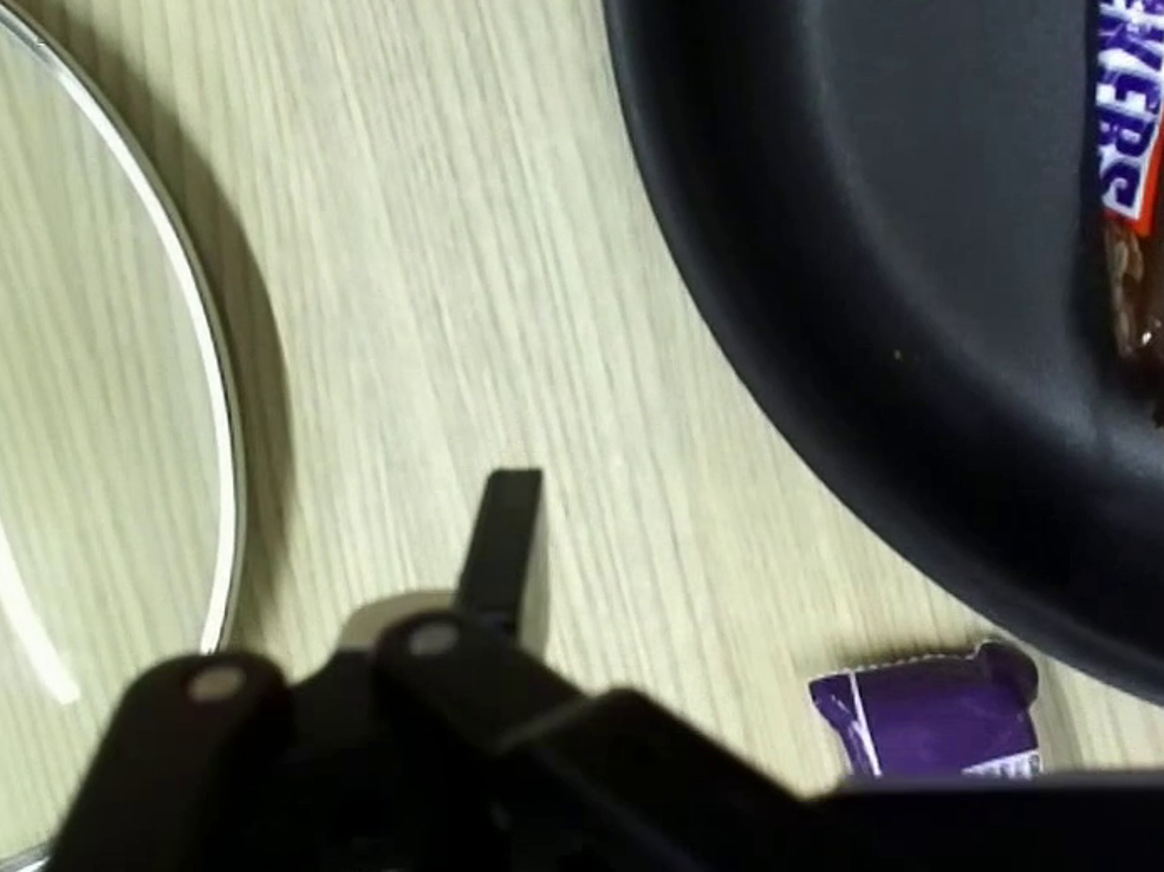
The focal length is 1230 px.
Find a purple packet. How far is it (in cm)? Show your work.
Pixel: (930, 715)
Opposite edges: (823, 716), (1029, 708)
Size in the image = √((1029 - 823)² + (716 - 708)²) = 206 px
True size ≈ 4.3 cm
Depth = focal length · true size / size in the image = 1230 · 4.3 / 206 = 25.7 cm
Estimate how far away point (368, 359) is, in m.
0.294
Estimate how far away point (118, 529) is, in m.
0.315
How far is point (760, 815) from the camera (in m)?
0.085
